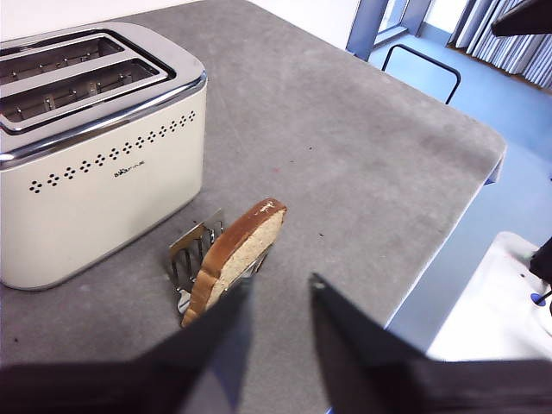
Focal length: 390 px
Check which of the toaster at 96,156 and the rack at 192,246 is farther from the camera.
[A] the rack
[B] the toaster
A
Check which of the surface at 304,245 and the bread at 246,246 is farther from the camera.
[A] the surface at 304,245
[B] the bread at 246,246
A
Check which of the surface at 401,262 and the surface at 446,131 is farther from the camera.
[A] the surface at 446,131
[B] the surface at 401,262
A
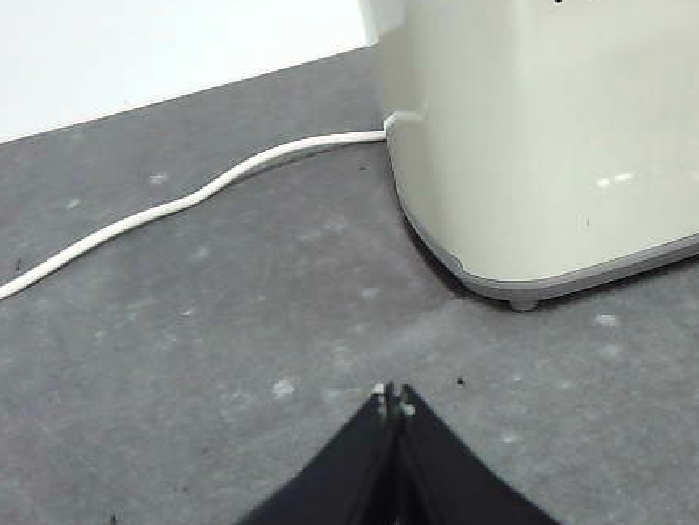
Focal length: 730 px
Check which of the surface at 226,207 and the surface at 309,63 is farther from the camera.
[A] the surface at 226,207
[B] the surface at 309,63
B
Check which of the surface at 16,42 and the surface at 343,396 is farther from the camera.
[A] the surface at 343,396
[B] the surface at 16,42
B
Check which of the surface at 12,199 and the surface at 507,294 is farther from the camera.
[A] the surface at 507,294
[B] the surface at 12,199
B
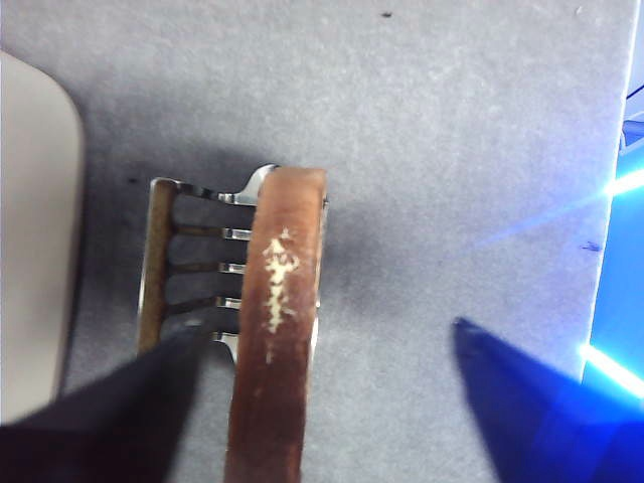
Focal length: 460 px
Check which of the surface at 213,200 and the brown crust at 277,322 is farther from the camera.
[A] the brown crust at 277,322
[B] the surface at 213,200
B
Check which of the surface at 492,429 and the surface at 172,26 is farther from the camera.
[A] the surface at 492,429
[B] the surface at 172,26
B
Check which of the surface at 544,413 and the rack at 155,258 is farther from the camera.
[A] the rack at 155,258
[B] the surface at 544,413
A
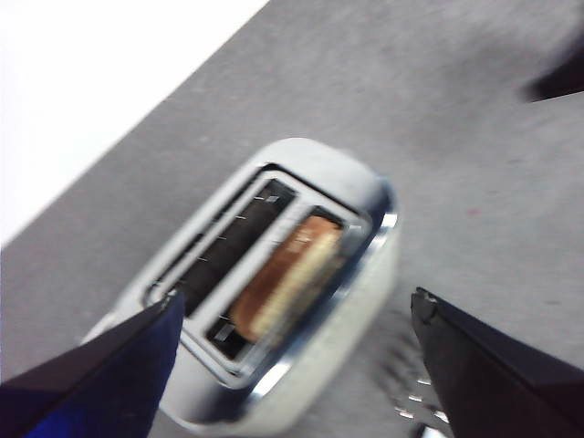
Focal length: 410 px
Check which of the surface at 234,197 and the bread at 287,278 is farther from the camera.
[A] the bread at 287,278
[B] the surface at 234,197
B
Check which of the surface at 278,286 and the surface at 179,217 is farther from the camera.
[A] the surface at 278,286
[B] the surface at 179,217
B
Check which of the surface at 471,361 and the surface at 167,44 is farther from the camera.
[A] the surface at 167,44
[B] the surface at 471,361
A
